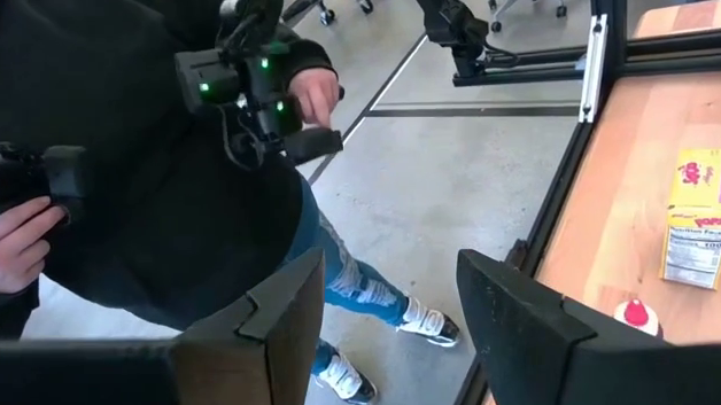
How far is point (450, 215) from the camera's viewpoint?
1.68 meters

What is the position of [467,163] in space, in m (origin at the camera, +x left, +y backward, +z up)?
(-0.532, -1.850, 0.194)

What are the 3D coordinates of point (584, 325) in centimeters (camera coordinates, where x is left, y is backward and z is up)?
(-3.8, -6.3, -2.1)

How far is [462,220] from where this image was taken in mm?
1631

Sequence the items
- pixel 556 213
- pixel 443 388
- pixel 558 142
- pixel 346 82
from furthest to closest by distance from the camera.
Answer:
pixel 346 82, pixel 558 142, pixel 443 388, pixel 556 213

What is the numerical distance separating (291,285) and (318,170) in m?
2.39

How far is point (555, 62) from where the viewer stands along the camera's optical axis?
66.8 centimetres

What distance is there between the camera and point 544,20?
237.6 cm

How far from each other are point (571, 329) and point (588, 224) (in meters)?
0.47

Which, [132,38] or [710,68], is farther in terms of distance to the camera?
[710,68]

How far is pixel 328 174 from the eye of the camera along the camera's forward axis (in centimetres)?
235.8

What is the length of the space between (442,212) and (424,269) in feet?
0.98

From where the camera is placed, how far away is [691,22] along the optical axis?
0.59 meters

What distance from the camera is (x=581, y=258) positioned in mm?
432

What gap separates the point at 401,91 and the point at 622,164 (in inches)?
89.20

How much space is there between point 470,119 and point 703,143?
1.66 metres

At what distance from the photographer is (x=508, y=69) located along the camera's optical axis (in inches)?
28.41

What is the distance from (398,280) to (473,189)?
54.7 cm

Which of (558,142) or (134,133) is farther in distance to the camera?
(558,142)

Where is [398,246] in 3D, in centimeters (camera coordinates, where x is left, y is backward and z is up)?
(-17.5, -170.1, -19.8)

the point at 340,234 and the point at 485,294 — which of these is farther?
the point at 340,234

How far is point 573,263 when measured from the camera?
43.4cm

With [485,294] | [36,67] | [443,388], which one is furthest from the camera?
[443,388]
